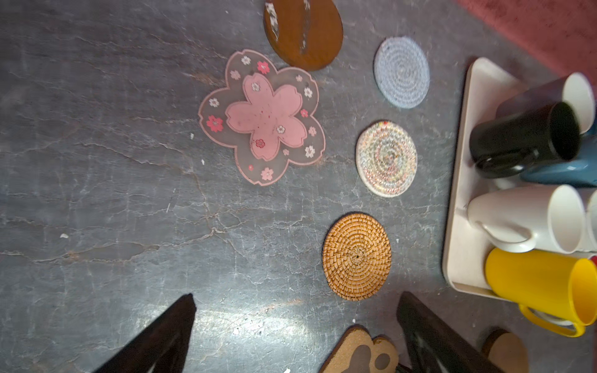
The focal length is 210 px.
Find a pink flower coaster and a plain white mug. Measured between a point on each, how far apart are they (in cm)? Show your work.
Pink flower coaster: pixel (256, 115), depth: about 25.6 cm
Plain white mug: pixel (527, 218), depth: about 27.4 cm
Offset in the image plane: about 37.1 cm
Depth offset = 27.4 - 25.6 = 1.8 cm
Straight-line distance = sqrt(offset in the image plane^2 + depth offset^2) = sqrt(37.1^2 + 1.8^2) = 37.1 cm
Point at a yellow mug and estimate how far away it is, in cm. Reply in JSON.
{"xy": [544, 285], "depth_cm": 28.6}
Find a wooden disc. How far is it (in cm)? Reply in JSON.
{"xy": [316, 22], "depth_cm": 28.0}
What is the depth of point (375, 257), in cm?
29.2
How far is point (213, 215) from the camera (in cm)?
23.6
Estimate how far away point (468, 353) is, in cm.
6.1
